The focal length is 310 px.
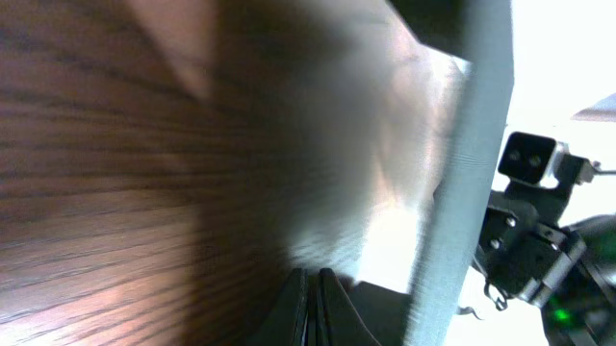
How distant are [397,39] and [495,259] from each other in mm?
210

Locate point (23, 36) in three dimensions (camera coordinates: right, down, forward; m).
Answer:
(-0.068, -0.033, 0.073)

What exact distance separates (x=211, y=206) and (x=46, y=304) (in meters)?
0.059

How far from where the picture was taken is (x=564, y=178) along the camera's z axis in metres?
0.253

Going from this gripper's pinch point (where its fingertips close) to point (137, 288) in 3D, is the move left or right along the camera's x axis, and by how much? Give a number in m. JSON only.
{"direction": "left", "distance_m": 0.059}

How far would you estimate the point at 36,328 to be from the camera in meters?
0.084

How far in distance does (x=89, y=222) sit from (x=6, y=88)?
0.039 m

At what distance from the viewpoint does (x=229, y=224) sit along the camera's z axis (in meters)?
0.141

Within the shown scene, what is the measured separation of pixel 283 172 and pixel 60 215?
0.334ft

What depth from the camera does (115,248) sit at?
0.323 ft

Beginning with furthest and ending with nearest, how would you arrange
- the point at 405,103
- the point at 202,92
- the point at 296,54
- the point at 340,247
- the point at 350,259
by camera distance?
the point at 405,103 → the point at 350,259 → the point at 340,247 → the point at 296,54 → the point at 202,92

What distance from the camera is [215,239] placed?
135mm

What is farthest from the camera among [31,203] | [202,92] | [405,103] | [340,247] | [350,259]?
[405,103]

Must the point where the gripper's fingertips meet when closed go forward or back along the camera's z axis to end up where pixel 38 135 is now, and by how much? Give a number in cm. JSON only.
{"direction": "back", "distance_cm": 1.7}

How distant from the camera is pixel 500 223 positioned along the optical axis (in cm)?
24.2

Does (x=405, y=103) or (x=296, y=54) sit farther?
(x=405, y=103)

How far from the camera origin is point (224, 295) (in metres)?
0.144

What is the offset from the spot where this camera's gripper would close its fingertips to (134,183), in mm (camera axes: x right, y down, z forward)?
(-56, -31, 5)

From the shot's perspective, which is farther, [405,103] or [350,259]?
[405,103]

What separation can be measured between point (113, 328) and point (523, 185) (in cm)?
30.4

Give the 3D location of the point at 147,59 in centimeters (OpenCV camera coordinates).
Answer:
(-5.2, -3.6, 9.9)

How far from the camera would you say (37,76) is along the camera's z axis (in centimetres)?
7.6

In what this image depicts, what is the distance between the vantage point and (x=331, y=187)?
0.222 metres

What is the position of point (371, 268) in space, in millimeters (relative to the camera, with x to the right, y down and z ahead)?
(63, 100, 328)

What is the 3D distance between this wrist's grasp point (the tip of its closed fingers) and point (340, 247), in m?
0.159

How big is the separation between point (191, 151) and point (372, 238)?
239mm

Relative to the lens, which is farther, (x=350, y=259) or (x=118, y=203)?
(x=350, y=259)
